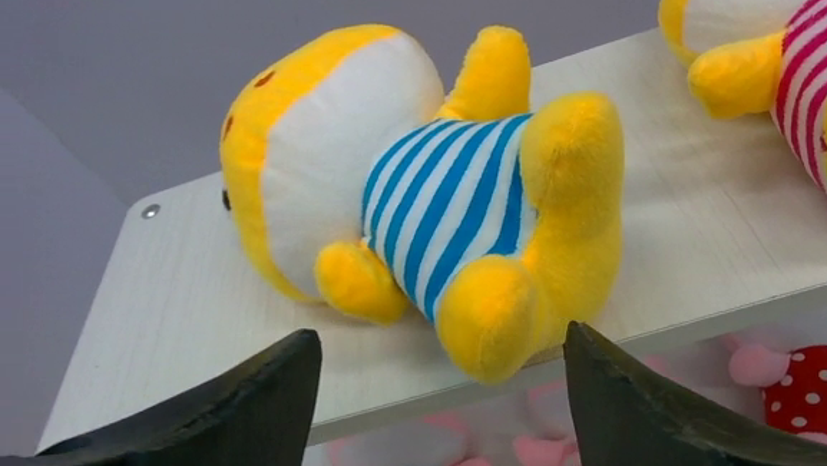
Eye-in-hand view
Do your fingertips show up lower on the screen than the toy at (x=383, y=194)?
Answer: yes
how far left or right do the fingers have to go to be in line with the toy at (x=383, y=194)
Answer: left 0.022 metres
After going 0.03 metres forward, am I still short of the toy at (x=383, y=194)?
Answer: yes
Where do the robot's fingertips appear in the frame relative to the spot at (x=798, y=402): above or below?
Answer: above
